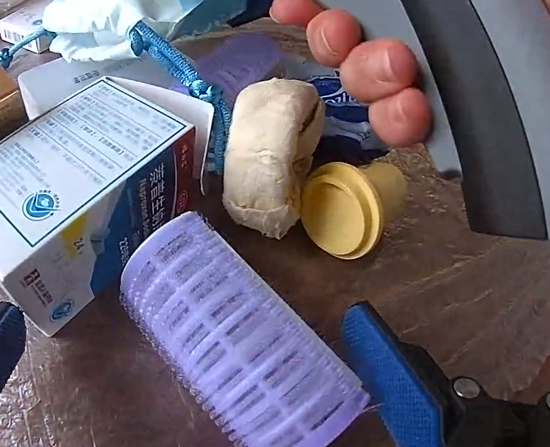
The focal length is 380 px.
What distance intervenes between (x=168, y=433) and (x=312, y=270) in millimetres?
80

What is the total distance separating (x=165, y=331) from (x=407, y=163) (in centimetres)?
16.2

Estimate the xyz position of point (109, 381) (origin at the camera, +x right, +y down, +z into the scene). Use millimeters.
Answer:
(-50, 52, 108)

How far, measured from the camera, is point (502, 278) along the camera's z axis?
0.558 feet

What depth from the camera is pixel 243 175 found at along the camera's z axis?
13.1 cm

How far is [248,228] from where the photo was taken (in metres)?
0.156

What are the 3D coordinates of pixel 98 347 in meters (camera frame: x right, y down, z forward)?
(-0.057, 0.042, 0.113)

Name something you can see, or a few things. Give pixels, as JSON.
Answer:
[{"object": "purple hair roller", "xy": [236, 346]}]

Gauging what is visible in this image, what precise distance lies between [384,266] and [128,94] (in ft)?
0.404

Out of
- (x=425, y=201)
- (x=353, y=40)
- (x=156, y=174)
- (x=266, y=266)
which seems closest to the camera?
(x=353, y=40)

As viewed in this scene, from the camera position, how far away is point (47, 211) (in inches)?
3.58

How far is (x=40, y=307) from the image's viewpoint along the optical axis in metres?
0.097

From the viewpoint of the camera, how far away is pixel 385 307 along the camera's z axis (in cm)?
14.7

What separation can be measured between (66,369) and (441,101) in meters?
0.134

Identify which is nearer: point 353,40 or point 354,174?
point 353,40

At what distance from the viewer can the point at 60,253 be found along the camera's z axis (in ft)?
0.305

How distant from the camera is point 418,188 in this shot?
195 mm

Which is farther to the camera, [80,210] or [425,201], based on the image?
[425,201]
